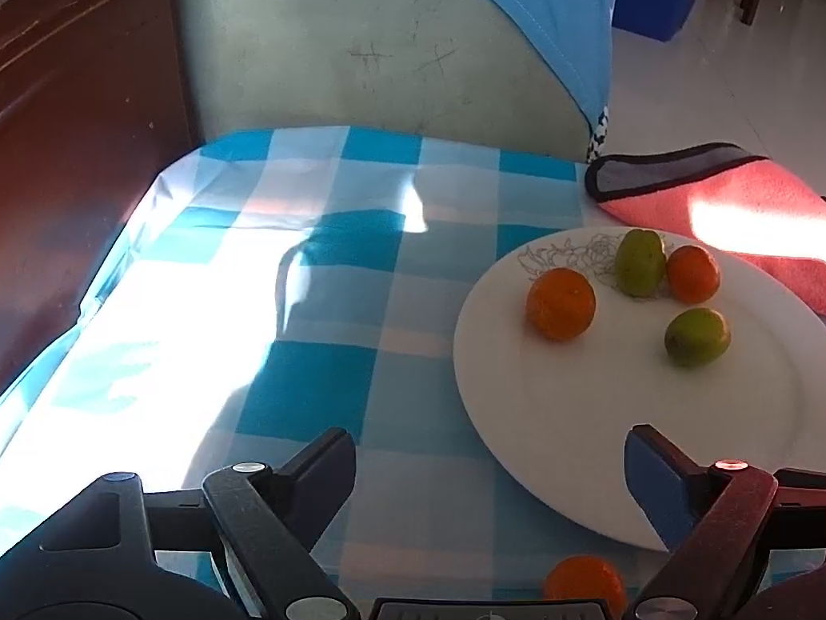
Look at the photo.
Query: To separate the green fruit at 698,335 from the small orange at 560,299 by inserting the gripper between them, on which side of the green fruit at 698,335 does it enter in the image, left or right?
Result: Left.
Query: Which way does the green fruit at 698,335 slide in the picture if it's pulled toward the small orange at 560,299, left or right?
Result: Left.
